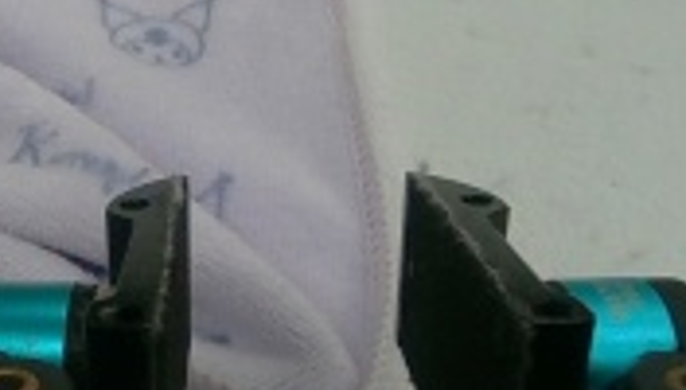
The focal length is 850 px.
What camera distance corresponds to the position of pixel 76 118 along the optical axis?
0.14 m

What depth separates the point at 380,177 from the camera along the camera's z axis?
0.540ft

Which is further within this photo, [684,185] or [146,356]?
[684,185]

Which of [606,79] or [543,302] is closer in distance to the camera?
[543,302]

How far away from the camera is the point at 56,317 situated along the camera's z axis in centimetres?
7.4

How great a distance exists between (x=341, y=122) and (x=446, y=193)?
72 mm

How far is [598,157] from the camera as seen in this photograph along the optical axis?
0.17 meters

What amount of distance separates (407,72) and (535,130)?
2.9 cm

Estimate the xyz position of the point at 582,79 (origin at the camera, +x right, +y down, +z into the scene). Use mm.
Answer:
(48, -23, 184)

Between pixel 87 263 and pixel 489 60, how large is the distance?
3.97 inches

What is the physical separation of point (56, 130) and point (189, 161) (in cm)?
2.7

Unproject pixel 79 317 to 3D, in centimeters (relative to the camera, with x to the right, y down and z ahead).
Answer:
(-2.4, 1.1, 7.4)

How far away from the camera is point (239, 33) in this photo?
0.18m

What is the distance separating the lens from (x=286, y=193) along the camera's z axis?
15.2cm

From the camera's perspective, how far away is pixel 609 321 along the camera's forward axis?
8.2 centimetres

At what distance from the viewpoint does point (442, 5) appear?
0.20 m

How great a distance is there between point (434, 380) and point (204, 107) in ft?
0.29

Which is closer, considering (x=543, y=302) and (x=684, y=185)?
(x=543, y=302)

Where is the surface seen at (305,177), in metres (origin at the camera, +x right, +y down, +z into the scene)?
(-0.007, -0.003, 0.157)

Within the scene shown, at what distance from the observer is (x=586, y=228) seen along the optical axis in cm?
16.2

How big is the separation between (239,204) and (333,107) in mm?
33
